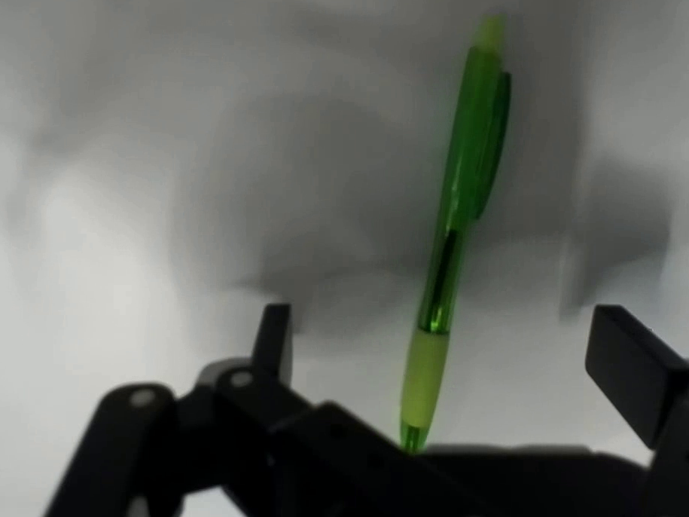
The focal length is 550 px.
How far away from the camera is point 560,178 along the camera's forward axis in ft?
0.55

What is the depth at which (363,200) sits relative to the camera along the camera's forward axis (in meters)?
0.16

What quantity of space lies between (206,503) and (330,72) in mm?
141

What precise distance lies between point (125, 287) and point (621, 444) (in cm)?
17.9

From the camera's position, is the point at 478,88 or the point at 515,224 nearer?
the point at 478,88

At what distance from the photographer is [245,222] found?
15.5cm

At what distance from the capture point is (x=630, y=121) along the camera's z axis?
0.16 meters

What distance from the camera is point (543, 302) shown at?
17.9 centimetres

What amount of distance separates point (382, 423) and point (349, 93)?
105mm

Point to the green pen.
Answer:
(453, 209)

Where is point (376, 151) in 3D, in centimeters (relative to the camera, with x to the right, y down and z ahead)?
(0.9, -3.0, 15.5)

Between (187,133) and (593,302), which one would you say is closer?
(187,133)

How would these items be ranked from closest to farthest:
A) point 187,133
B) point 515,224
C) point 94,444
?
point 94,444 → point 187,133 → point 515,224

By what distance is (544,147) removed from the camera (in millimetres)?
163

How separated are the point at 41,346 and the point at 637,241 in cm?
18.3

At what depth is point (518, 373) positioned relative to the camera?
18.6 cm

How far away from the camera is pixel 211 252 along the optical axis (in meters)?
0.16

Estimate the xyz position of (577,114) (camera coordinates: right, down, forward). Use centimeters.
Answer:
(6.7, -4.1, 16.1)
